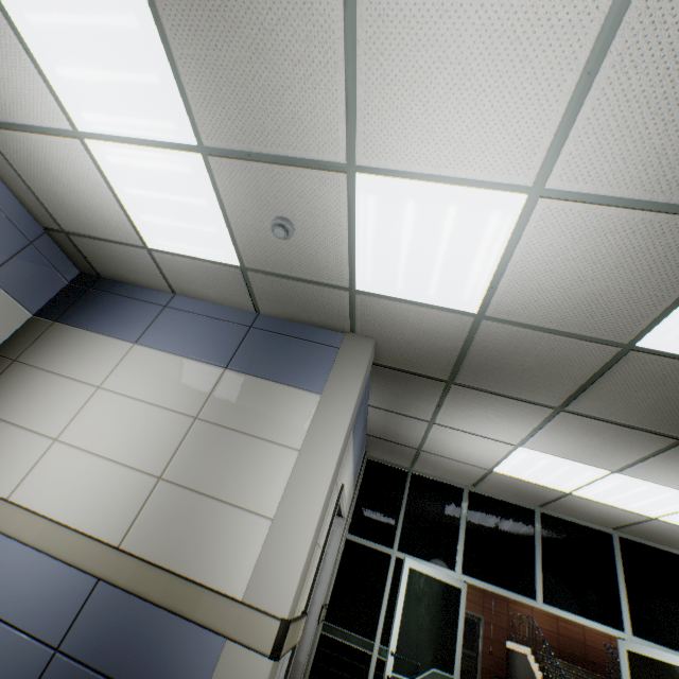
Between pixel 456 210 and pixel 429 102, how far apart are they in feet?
1.92

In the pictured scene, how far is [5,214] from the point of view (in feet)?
10.4

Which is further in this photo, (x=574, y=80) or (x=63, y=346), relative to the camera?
(x=63, y=346)

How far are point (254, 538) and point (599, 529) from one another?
18.1ft

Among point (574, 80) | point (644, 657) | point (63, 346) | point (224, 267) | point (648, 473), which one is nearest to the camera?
point (574, 80)

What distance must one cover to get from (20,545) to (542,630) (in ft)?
63.4

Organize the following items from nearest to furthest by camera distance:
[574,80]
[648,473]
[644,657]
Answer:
[574,80]
[648,473]
[644,657]

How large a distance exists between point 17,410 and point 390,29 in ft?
12.6

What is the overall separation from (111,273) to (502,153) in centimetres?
391

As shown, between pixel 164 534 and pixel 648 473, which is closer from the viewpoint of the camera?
pixel 164 534

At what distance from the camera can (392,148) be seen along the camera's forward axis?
181cm

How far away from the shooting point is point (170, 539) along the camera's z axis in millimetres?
2291

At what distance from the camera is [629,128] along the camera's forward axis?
146 cm

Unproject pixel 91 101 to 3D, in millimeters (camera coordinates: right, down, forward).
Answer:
(-1572, -1511, 2154)

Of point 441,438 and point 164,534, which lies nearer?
point 164,534

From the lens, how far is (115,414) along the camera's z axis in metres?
2.86

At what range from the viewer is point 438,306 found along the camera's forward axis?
8.63 ft

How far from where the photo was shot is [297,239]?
252 cm

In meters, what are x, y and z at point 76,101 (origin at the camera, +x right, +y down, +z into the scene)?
(-1.69, -1.53, 2.19)

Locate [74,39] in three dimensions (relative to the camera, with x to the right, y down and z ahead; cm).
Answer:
(-147, -166, 189)

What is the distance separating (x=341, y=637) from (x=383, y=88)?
19.3ft

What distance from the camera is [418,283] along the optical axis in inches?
98.3

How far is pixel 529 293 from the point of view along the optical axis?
2.26 meters
